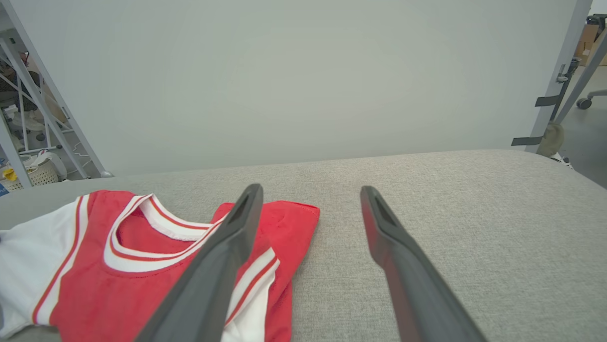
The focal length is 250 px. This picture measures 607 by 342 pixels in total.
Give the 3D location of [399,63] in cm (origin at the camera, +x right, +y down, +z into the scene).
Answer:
(19.1, -21.3, 48.0)

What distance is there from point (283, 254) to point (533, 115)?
637mm

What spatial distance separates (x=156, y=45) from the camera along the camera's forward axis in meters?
0.498

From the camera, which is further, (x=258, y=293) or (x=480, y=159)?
(x=480, y=159)

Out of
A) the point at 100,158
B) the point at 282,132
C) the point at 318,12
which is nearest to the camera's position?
the point at 318,12

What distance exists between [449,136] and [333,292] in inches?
19.88

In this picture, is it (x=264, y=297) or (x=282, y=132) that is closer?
(x=264, y=297)

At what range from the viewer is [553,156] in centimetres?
64.6

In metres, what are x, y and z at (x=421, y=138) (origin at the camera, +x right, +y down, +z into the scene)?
(0.272, -0.074, 0.561)

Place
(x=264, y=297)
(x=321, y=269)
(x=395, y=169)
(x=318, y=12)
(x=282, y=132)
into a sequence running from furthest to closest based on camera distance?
1. (x=282, y=132)
2. (x=318, y=12)
3. (x=395, y=169)
4. (x=321, y=269)
5. (x=264, y=297)

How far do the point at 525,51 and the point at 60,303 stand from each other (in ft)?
2.493

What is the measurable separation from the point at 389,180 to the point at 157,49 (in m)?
0.532

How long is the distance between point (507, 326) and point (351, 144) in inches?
17.73

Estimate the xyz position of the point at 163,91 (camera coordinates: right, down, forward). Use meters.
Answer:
(-0.321, -0.181, 0.549)

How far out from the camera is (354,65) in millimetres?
488

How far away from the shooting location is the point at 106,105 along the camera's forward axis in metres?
0.581

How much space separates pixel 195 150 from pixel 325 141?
33.5 cm

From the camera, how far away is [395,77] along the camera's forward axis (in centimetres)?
49.5

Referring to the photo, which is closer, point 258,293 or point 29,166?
point 258,293

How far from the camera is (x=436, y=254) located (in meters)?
0.217

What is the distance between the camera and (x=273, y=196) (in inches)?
12.29

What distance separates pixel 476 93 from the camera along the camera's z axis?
501 millimetres

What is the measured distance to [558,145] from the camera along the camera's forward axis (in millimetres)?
649
